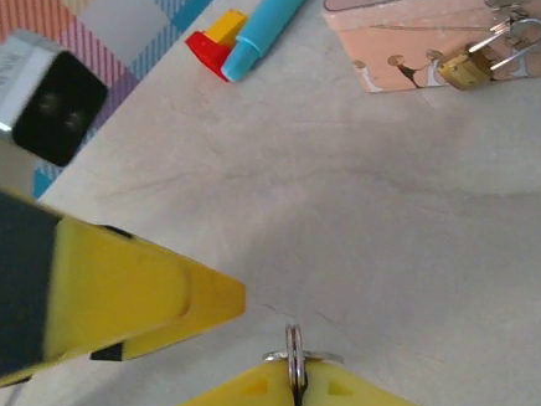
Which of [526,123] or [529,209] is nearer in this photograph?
[529,209]

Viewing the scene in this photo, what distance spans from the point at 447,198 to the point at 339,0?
0.510 ft

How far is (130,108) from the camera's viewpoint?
56.5 cm

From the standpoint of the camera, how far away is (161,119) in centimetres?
52.3

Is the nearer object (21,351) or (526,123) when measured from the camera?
(21,351)

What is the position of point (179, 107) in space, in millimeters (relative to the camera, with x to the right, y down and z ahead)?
(-96, -101, 519)

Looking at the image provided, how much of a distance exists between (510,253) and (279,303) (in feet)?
0.502

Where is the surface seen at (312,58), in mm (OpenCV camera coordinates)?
(39, -135, 455)

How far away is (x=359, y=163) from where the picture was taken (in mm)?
368

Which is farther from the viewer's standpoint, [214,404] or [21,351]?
[21,351]

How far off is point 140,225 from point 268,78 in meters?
0.184

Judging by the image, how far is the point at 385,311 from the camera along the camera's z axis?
0.301m

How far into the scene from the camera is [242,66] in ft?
1.558

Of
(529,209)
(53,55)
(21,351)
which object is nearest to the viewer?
(21,351)

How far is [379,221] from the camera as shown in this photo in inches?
13.18

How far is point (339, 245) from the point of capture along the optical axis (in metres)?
0.341

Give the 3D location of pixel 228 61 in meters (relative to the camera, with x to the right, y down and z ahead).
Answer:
(-0.040, -0.137, 0.475)

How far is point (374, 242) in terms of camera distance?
0.329 m

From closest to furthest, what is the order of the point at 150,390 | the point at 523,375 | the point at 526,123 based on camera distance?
the point at 523,375 < the point at 526,123 < the point at 150,390

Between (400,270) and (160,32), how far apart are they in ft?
1.623

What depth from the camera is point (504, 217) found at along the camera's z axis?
11.55 inches

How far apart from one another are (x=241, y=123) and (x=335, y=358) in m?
0.245

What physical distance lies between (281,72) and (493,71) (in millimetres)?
202
